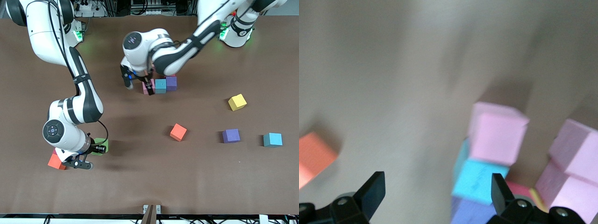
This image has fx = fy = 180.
- Tell me which way, left or right, the TCP should go for the pink block @ (497, 135).
- Right
- How much distance separates the camera from the pink block @ (497, 135) (cm)? Round it.
- About 23 cm
- up or down in the picture so the gripper points at the pink block @ (497, 135)
- Up
